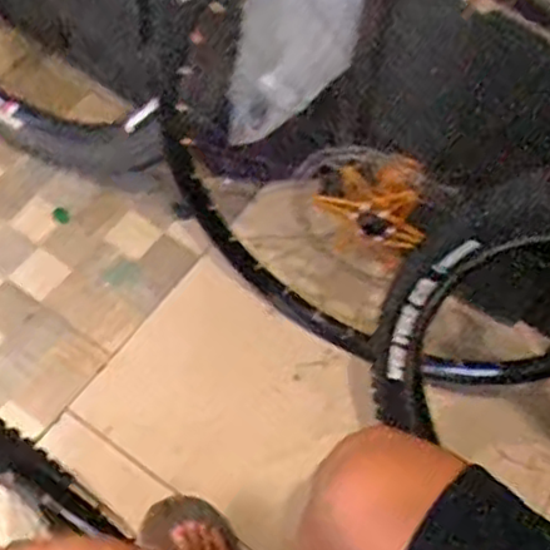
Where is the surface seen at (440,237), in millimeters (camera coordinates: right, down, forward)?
(176, -39, 844)

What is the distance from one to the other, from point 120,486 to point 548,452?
0.587 m

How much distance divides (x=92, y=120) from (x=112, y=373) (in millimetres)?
382

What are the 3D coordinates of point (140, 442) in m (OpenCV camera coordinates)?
(-0.185, 0.231, 1.073)

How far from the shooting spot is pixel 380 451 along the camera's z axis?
23.06 inches

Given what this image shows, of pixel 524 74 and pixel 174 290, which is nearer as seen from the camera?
pixel 524 74

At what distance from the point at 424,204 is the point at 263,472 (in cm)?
46.5

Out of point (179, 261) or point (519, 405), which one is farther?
point (179, 261)

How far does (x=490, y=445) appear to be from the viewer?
108.9 cm

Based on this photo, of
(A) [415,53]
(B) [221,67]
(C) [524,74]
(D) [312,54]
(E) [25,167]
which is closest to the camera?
(C) [524,74]

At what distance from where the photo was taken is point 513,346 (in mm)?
1069

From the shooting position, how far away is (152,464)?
1.060m

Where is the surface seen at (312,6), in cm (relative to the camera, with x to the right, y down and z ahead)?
(3.8, -27.1, 82.7)

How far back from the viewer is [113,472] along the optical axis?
3.413 feet

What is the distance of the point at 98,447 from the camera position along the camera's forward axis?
1058 millimetres

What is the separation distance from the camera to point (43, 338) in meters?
1.128

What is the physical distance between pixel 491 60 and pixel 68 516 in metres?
0.681

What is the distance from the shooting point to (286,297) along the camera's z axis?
115.2cm

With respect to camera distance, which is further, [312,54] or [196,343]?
[196,343]

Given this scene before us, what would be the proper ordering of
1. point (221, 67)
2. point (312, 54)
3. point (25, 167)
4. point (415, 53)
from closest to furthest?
1. point (415, 53)
2. point (312, 54)
3. point (221, 67)
4. point (25, 167)

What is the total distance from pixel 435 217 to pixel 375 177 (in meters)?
0.076

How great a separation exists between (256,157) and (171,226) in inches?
8.02

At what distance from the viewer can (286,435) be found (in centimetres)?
110.4
